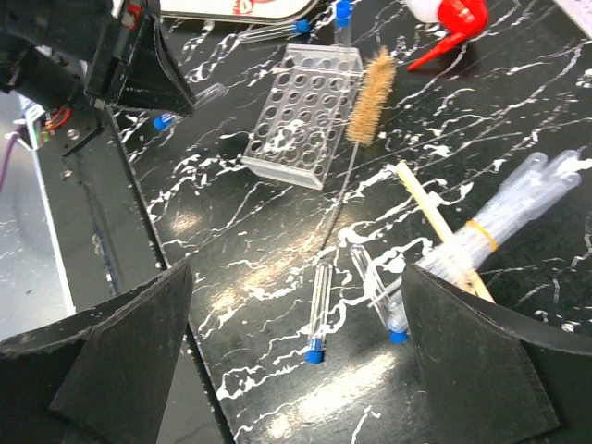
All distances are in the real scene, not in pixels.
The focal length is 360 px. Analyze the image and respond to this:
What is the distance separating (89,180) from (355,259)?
14.00 inches

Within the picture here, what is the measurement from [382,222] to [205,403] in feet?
0.749

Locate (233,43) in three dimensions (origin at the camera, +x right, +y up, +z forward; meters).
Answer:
(-0.081, 0.223, 0.439)

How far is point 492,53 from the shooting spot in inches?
12.85

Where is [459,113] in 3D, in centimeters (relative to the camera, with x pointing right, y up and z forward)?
(14.3, 10.1, 32.2)

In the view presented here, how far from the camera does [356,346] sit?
298 millimetres

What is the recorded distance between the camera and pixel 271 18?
0.412 meters

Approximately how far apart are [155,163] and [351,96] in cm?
23.9

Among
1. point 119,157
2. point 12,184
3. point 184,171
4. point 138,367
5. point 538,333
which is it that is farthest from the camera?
point 12,184

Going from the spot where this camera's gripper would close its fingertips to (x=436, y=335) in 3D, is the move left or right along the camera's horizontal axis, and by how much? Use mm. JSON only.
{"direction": "right", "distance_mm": 44}

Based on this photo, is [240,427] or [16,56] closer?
[240,427]

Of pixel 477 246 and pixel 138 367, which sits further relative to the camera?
pixel 477 246

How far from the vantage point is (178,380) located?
0.342 meters

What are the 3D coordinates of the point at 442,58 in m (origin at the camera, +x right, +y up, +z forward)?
(0.136, 0.159, 0.341)

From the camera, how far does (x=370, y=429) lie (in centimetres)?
27.9

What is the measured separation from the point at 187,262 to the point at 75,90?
0.323 metres

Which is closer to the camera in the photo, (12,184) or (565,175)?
(565,175)

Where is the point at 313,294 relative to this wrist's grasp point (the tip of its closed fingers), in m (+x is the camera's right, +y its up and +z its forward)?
(0.014, -0.042, 0.173)

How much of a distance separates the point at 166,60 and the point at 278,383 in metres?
0.305

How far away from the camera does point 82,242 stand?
430 mm

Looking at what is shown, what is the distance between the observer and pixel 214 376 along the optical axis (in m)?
0.333

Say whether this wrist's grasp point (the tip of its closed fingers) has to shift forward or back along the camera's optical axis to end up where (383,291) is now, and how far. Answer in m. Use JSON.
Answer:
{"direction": "forward", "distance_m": 0.153}

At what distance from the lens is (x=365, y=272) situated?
312mm

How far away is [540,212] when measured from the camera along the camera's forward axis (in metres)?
0.263

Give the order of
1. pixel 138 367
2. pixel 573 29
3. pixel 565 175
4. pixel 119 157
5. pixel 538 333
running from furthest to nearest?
pixel 119 157 → pixel 573 29 → pixel 565 175 → pixel 138 367 → pixel 538 333

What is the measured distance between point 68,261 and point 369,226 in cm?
35.7

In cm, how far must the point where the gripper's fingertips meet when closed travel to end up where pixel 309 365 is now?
18.6
